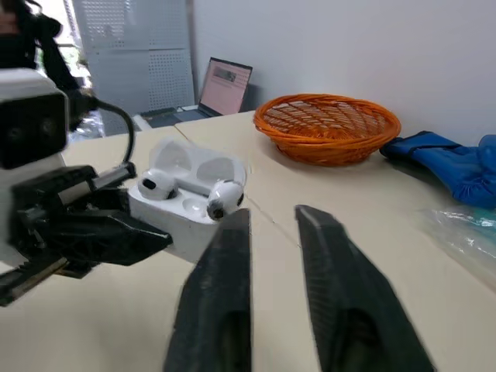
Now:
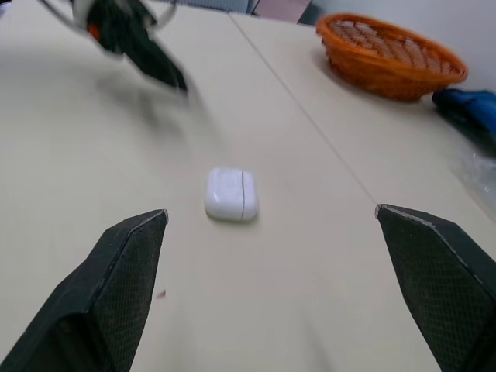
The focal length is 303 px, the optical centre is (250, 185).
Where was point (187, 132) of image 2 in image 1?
[154, 284]
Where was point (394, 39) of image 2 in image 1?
[328, 105]
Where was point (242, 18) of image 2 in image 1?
[187, 125]
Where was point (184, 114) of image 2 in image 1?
[148, 262]
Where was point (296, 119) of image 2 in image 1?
[258, 224]
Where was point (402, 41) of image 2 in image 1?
[335, 105]
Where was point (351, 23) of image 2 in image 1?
[286, 104]
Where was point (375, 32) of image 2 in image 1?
[309, 104]
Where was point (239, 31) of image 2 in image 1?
[188, 140]
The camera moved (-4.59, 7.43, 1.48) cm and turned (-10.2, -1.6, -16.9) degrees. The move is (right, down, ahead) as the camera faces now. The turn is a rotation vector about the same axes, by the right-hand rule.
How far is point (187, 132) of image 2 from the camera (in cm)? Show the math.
Same point in image 1: (154, 284)
Lens distortion: small
Without the rotation = (154, 284) rotated by (10.2, 1.6, 16.9) degrees = (150, 198)
Parallax in y = 198 - 132 = 66 px
Pixels from centre = 198 - 185 = 13 px
Depth = (focal length * move down - pixels from centre * move ahead) / parallax = (303 * 7.43 - 13 * 1.48) / 66 = (2251.29 - 19.24) / 66 = 2232.05 / 66 = 33.8 cm
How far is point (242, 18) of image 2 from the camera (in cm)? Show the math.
Same point in image 1: (187, 125)
Lens distortion: small
Without the rotation = (187, 125) rotated by (10.2, 1.6, 16.9) degrees = (222, 52)
Parallax in y = 52 - 18 = 34 px
Pixels from centre = 52 - 185 = -133 px
Depth = (focal length * move down - pixels from centre * move ahead) / parallax = (303 * 7.43 - (-133) * 1.48) / 34 = (2251.29 - (-196.84)) / 34 = 2448.13 / 34 = 72.0 cm
